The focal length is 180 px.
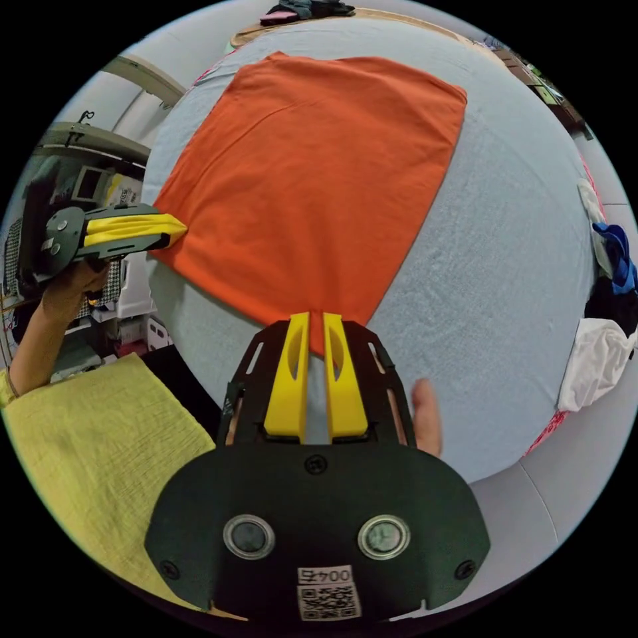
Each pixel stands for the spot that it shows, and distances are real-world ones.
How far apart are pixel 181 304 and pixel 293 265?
252 mm

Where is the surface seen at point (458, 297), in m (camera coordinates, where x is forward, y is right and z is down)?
(0.247, 0.221, -0.040)

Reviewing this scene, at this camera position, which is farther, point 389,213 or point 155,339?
point 155,339

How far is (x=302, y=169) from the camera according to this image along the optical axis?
0.215 metres

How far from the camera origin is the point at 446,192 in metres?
0.212

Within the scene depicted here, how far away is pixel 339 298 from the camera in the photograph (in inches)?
10.09

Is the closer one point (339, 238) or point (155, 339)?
point (339, 238)

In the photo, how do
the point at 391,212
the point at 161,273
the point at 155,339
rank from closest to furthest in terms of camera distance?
the point at 391,212, the point at 161,273, the point at 155,339

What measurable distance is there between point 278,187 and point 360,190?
120mm

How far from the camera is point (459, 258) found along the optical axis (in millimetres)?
234

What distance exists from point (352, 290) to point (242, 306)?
0.164 meters

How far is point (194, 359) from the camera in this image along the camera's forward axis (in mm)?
332

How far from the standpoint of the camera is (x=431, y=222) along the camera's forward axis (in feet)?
0.748

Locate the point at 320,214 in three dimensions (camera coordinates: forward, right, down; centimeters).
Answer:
(23.1, -0.1, -15.0)

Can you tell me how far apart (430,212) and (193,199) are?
403 mm

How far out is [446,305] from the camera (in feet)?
0.828

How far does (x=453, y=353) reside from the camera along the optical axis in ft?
0.876

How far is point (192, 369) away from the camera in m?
0.340

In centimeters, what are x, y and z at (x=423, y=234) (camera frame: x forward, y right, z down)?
(23.5, 15.3, -13.2)

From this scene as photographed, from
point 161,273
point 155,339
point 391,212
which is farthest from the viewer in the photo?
point 155,339

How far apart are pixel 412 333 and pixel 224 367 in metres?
0.344

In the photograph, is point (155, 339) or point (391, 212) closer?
point (391, 212)

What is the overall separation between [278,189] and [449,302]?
314 mm
